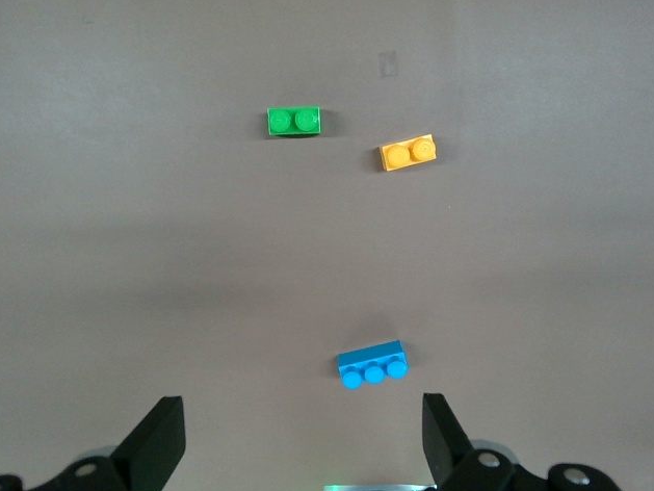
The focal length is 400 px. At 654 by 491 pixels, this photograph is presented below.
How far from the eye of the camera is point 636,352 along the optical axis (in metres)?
0.59

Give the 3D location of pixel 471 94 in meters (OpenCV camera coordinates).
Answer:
(0.184, -0.193, 0.510)

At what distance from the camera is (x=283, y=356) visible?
23.43 inches

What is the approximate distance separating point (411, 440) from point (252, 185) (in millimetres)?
461

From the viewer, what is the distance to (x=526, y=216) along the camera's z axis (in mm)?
546

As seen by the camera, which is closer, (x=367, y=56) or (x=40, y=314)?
(x=367, y=56)

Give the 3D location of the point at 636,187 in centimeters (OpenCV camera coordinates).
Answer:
(41.9, -7.8, 53.6)

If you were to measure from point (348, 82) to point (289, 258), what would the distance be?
0.24 meters

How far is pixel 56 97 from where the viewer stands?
1.686 ft

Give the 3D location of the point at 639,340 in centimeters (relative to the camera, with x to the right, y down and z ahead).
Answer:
(46.4, 14.1, 58.6)

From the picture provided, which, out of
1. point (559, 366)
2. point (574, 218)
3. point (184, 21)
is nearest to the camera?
point (184, 21)

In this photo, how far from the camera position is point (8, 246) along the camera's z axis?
1.825 ft

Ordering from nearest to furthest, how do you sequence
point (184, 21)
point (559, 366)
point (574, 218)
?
point (184, 21)
point (574, 218)
point (559, 366)

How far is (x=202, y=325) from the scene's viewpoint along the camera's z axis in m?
0.58

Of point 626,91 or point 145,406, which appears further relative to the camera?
point 145,406

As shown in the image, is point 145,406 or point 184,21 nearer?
point 184,21

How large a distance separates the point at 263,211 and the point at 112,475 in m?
0.46

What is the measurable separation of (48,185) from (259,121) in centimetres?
29.7

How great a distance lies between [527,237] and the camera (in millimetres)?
552

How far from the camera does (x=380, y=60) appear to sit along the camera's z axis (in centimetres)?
50.2

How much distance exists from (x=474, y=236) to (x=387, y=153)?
0.571ft

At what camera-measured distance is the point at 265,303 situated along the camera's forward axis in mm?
576

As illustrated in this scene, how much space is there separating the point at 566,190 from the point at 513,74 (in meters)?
0.17
